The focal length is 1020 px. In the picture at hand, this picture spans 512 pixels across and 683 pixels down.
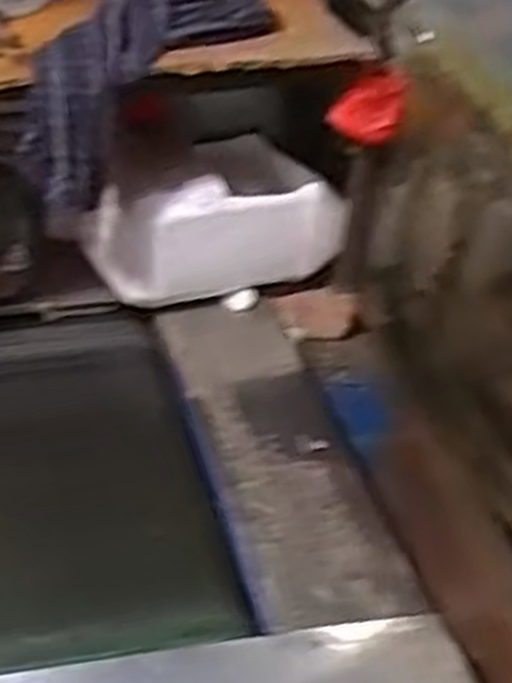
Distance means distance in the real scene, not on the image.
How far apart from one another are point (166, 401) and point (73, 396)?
9.4cm

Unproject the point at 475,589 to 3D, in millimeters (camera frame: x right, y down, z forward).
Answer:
(200, 227, 933)

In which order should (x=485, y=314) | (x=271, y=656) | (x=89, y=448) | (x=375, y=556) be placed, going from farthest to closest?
(x=485, y=314)
(x=89, y=448)
(x=375, y=556)
(x=271, y=656)

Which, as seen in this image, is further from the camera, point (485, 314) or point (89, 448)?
point (485, 314)

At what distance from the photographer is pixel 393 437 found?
1.055 metres

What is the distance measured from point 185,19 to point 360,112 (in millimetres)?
195

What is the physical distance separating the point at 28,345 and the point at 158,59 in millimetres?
322

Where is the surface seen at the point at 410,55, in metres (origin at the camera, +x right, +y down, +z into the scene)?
(0.142, -0.264, 0.987)

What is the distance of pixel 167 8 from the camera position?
3.350ft

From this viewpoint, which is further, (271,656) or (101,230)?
(101,230)

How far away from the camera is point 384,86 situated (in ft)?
3.335

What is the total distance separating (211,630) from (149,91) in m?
0.495

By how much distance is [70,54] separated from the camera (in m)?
0.918

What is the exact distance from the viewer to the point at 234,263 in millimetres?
1117

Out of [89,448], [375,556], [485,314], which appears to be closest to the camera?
[375,556]

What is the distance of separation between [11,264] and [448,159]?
1.511 ft

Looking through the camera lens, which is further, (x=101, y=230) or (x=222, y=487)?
(x=101, y=230)

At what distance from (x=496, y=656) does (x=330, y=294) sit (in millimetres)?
462

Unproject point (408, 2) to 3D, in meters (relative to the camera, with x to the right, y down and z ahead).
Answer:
(0.139, -0.309, 0.976)

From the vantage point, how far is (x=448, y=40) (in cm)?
95.8

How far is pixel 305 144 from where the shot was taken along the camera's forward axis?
1.279 metres

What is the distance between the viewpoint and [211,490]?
89.3cm

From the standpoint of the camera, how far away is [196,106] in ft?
3.876
